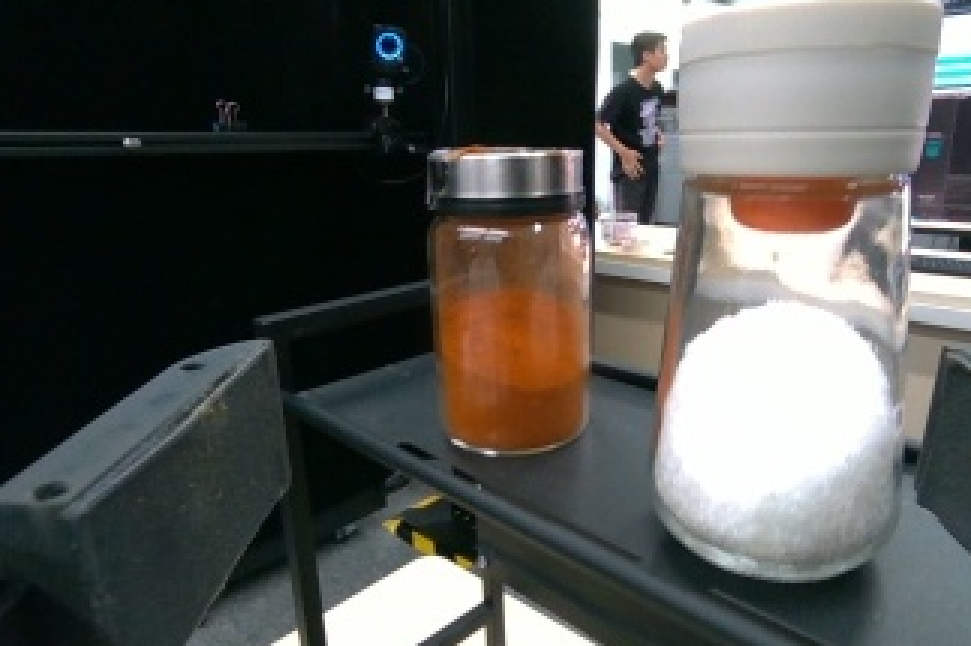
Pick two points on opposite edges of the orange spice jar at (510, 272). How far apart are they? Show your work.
Real size ≈ 9.7 cm
Endpoints: (507, 150), (515, 453)
Size in the image = √((515 − 507)² + (453 − 150)²) = 303 px
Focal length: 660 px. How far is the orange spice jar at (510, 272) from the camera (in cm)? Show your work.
Distance = focal length × real size ÷ size in the image = 660 × 9.7 ÷ 303 = 21.1 cm
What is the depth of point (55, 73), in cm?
101.7
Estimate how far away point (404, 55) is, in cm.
133.6
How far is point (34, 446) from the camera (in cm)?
109.3
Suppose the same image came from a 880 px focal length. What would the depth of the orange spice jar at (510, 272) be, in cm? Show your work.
Distance = focal length × real size ÷ size in the image = 880 × 9.7 ÷ 303 = 28.2 cm
